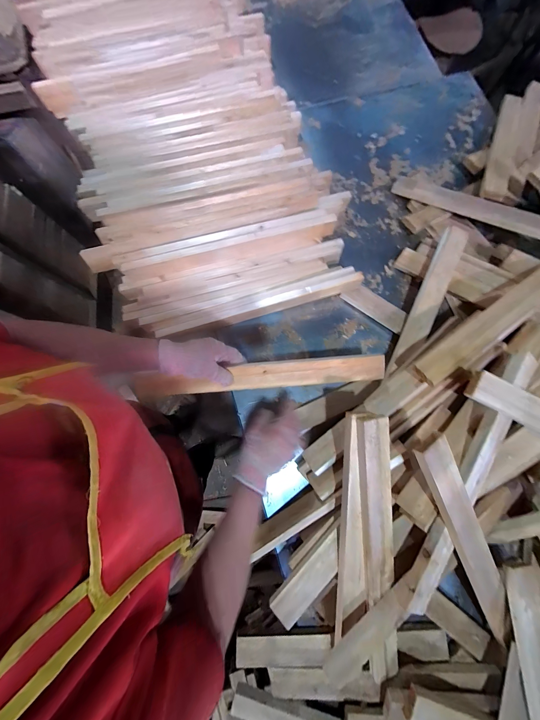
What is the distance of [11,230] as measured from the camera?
2.864ft

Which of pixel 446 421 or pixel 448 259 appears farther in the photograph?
pixel 448 259

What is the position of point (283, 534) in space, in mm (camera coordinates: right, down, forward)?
(27, 347, 500)

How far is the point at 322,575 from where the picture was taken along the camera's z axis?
462 mm

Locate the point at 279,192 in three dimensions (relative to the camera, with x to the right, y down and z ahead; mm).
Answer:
(23, -401, 601)

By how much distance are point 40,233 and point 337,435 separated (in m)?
1.32

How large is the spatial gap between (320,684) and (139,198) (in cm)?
110.8

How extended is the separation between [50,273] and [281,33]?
48.77 inches

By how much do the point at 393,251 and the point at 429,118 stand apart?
1.597 ft

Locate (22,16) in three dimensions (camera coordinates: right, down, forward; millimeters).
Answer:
(-753, -1045, 764)

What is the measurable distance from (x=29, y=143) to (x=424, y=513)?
192.0 centimetres

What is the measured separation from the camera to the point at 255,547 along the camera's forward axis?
1.671ft

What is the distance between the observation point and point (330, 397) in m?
0.60

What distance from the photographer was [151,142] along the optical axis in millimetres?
625

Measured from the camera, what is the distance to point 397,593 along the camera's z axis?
17.41 inches

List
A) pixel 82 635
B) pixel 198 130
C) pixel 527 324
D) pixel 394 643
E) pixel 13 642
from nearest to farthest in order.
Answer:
pixel 13 642
pixel 82 635
pixel 394 643
pixel 527 324
pixel 198 130

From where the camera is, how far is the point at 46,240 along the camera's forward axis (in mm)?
1016

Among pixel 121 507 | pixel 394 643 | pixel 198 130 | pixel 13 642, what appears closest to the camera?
pixel 13 642

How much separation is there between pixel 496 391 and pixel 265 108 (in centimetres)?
84.8

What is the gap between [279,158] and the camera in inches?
24.14

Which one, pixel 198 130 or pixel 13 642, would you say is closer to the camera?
pixel 13 642

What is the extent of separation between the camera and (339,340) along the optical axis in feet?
2.05

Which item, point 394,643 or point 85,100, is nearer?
point 394,643
